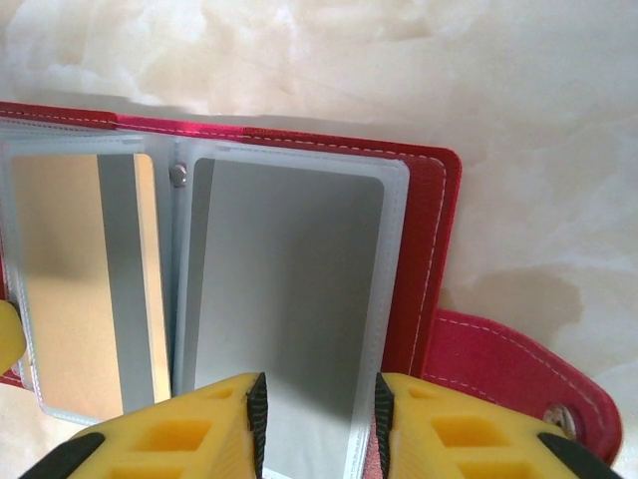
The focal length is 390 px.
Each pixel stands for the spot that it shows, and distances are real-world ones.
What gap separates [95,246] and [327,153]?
75 millimetres

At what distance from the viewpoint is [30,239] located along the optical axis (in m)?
0.125

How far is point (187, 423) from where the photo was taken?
0.231 feet

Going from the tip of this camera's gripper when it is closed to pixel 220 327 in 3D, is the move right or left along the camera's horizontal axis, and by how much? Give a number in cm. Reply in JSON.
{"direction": "left", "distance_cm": 2.9}

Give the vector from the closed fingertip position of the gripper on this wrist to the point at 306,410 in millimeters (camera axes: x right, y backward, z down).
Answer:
(-4, -15, 11)

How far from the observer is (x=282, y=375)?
108mm

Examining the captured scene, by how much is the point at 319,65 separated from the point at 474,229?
0.197ft

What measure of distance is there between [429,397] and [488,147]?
6.2cm

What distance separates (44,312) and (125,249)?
0.043m

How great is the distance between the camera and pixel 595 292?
0.094 metres

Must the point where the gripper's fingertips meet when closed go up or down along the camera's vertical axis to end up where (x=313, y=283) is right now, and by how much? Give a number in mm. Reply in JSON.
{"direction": "up", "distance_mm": 25}

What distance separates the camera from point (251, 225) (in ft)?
0.344

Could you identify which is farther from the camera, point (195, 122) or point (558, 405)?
point (195, 122)

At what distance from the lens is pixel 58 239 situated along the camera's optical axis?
121mm

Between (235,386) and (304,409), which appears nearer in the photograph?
(235,386)

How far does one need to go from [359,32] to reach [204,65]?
46mm

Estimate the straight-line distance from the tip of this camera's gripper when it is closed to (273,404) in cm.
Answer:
2.6

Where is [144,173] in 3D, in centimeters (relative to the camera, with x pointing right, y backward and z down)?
(-4.8, -10.7, -1.9)

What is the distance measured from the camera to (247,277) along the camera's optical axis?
107 millimetres

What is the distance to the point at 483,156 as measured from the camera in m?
0.098

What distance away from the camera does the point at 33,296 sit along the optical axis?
0.129 m

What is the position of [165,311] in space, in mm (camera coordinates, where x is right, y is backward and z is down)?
(-45, -115, 20)

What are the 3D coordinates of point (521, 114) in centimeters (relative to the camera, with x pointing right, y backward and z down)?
(4.9, -9.4, -3.1)

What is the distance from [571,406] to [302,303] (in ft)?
0.215

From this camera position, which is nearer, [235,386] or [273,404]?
[235,386]
